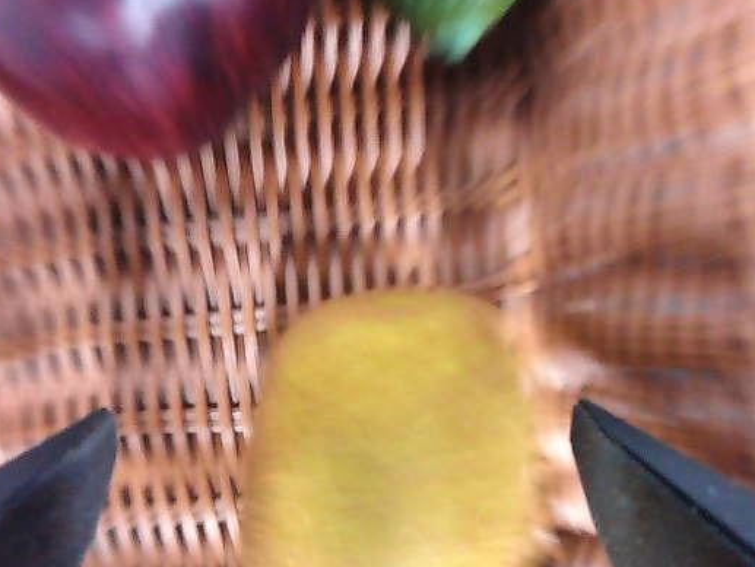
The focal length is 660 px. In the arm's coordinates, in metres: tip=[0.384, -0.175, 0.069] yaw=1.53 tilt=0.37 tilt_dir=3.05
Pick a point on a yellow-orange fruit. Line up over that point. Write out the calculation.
Yellow-orange fruit: pixel (395, 455)
Going straight down, the gripper lands at: (352, 423)
Gap right in the picture ≈ 0.006 m
Gap up in the picture ≈ -0.002 m
Picture right, in the arm's axes = (cos(yaw), sin(yaw)) = (cos(1.53), sin(1.53)) = (0.041, 0.999)
Picture up, in the arm's axes = (-sin(yaw), cos(yaw)) = (-0.999, 0.041)
Move = gap right · picture right + gap up · picture up = 0.006 · (0.041, 0.999) + (-0.002) · (-0.999, 0.041) = (0.002, 0.006) m
Goal = tip + move = (0.384, -0.175) + (0.002, 0.006) = (0.386, -0.169) m
Length of the move = √(0.002² + 0.006²) = 0.006 m
Lined up to begin with (within 0.02 m)? 0.006 < 0.02, so yes
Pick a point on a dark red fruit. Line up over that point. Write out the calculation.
Dark red fruit: pixel (119, 22)
Going straight down, the gripper lands at: (352, 423)
Gap right in the picture ≈ -0.034 m
Gap up in the picture ≈ 0.065 m
Picture right, in the arm's axes = (cos(yaw), sin(yaw)) = (cos(1.53), sin(1.53)) = (0.041, 0.999)
Picture up, in the arm's axes = (-sin(yaw), cos(yaw)) = (-0.999, 0.041)
Move = gap right · picture right + gap up · picture up = -0.034 · (0.041, 0.999) + 0.065 · (-0.999, 0.041) = (-0.066, -0.031) m
Goal = tip + move = (0.384, -0.175) + (-0.066, -0.031) = (0.318, -0.206) m
Length of the move = √((-0.066)² + (-0.031)²) = 0.073 m
Lined up to begin with (within 0.02 m)? 0.073 ≥ 0.02, so no
